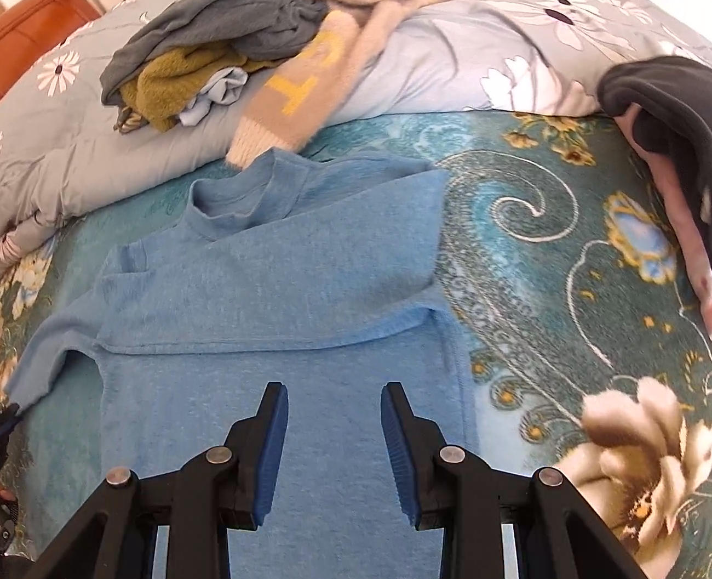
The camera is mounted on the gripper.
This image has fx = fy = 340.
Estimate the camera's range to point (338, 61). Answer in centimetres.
28 centimetres
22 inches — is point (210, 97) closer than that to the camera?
yes
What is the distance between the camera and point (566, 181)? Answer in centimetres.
23 centimetres
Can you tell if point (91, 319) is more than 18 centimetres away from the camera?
yes
